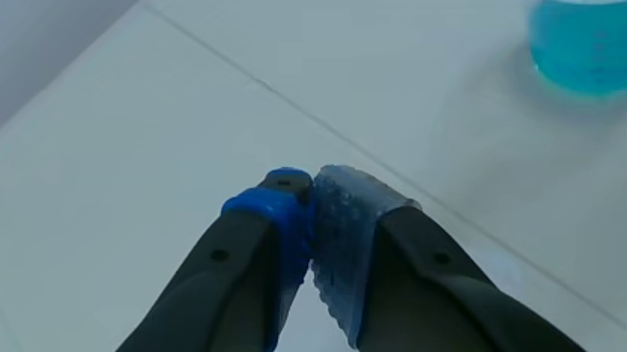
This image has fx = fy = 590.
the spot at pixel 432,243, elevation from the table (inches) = 8.5
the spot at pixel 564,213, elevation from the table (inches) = 0.0
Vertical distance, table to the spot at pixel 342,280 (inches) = 7.8
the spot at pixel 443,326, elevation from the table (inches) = 8.7
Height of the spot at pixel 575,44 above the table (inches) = 1.5
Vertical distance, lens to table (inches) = 12.0
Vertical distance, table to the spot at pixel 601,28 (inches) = 2.0
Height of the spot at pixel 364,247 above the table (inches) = 8.2
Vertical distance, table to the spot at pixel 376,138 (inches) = 0.0
